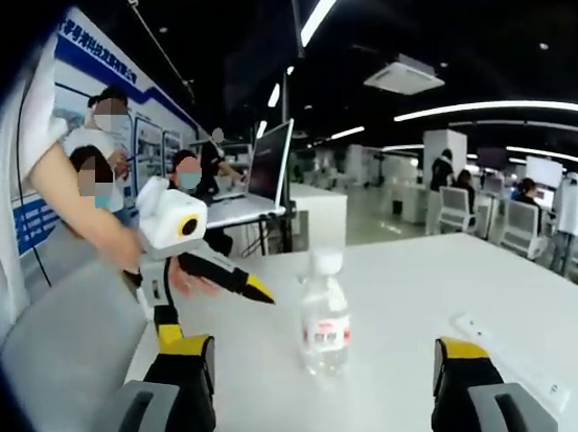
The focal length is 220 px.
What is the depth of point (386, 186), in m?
4.690
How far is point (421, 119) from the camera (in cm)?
440.9
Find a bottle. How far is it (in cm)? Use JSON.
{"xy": [324, 311], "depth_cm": 21.9}
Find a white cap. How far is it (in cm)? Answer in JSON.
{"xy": [324, 259], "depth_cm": 21.1}
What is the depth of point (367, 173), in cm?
508.2
